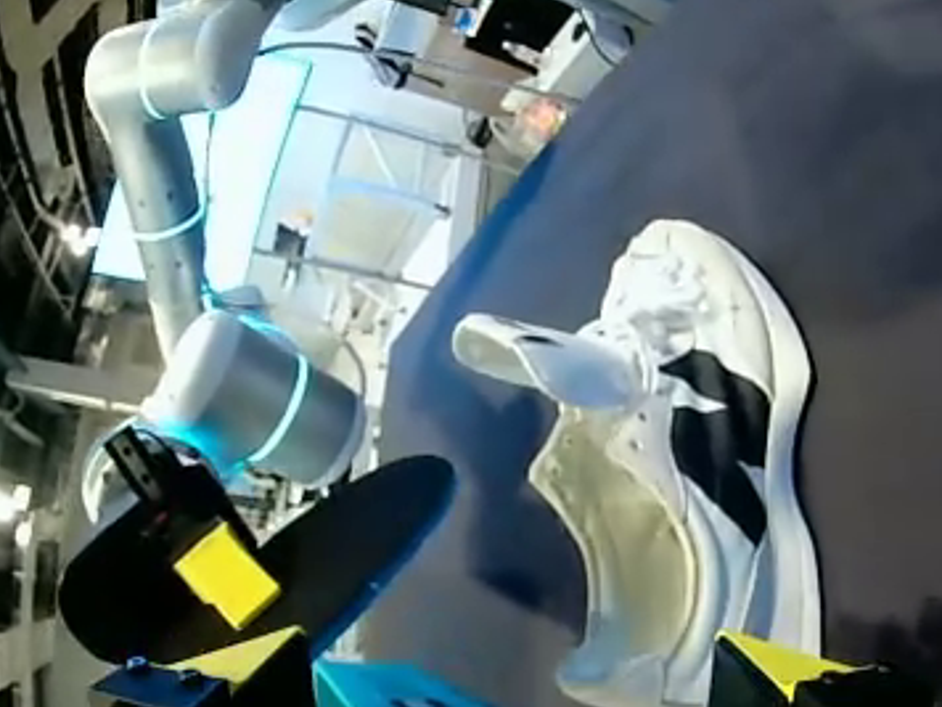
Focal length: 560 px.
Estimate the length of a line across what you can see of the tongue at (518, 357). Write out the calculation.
True size ≈ 8.8 cm
Edge pixels: (454, 341), (639, 387)
Size in the image = √((639 - 454)² + (387 - 341)²) = 191 px
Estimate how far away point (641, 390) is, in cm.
25.2
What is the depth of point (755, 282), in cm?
28.1
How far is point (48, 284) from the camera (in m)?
5.027
